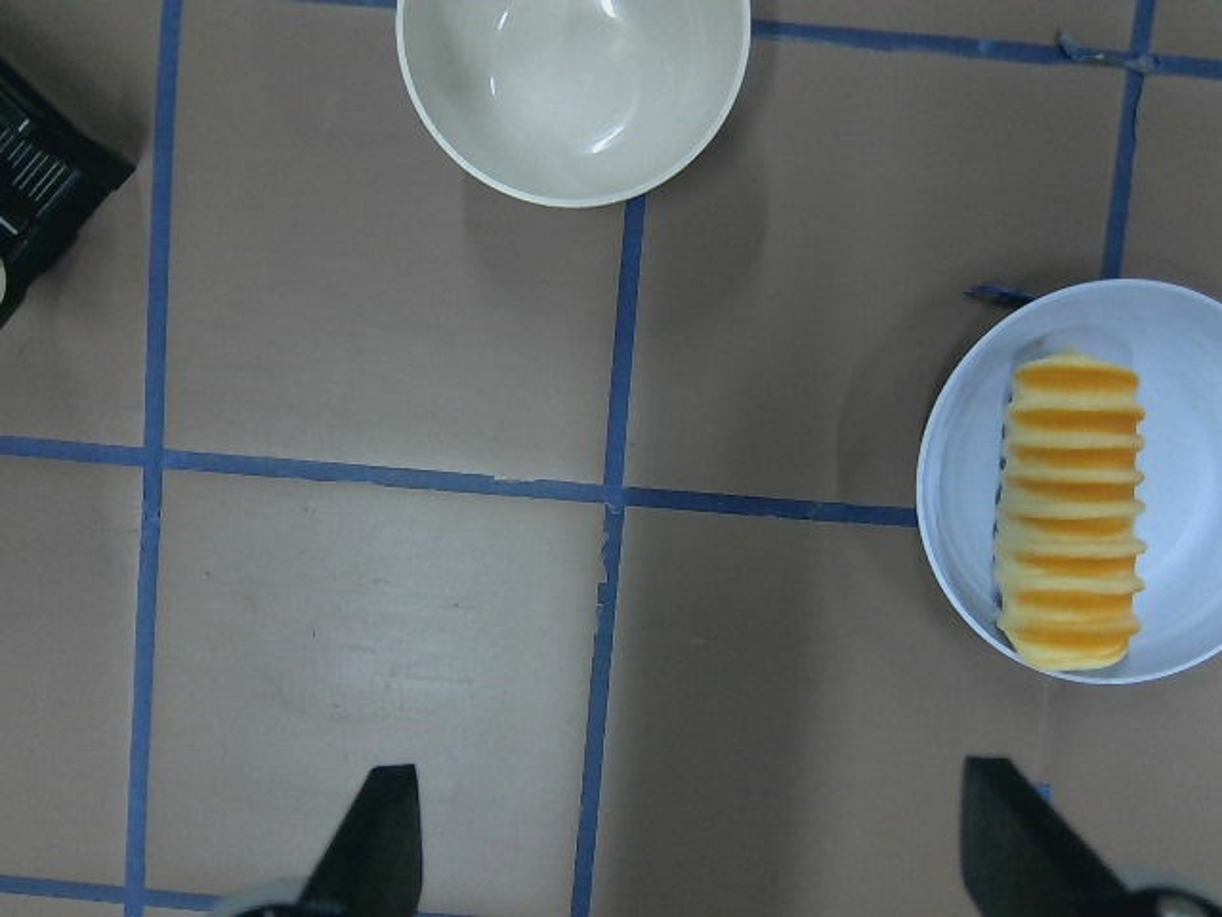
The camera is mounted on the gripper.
(1) What is the depth value of the bowl seen at x=569, y=104?
Solution: about 43.9 cm
(2) Next, the distance between the bread seen at x=1066, y=549 and the bowl seen at x=569, y=104.
Solution: about 32.0 cm
(3) How long is the bread at its longest point?
Solution: about 15.0 cm
